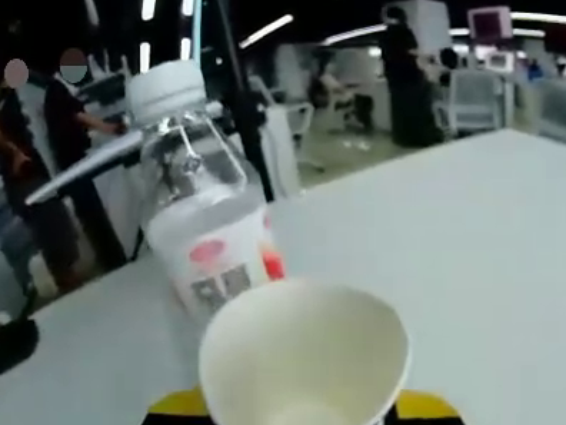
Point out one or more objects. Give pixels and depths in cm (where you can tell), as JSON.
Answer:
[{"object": "white paper cup", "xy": [303, 369], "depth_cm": 11.3}, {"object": "clear water bottle", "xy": [199, 226]}]

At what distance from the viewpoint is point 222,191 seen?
0.120 meters

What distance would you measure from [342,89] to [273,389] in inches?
171.03

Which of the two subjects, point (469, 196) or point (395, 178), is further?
point (395, 178)

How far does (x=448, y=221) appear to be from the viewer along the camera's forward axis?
0.289m

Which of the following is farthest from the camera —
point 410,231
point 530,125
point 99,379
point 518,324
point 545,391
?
point 530,125

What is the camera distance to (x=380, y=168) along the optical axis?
18.58 inches

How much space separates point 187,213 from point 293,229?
0.231 metres

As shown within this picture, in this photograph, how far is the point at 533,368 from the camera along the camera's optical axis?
117 millimetres

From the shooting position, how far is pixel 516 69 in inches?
82.59

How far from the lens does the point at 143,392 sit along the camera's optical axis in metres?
0.171

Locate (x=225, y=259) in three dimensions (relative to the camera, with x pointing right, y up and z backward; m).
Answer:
(-0.024, -0.019, -0.122)

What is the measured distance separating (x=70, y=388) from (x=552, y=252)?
0.455m

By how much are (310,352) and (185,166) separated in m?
0.090

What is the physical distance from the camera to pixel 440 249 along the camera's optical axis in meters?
0.247

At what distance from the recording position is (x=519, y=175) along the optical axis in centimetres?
36.2

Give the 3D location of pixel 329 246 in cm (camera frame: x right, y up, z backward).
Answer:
(4.5, -3.3, -29.2)

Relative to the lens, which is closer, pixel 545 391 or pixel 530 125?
pixel 545 391
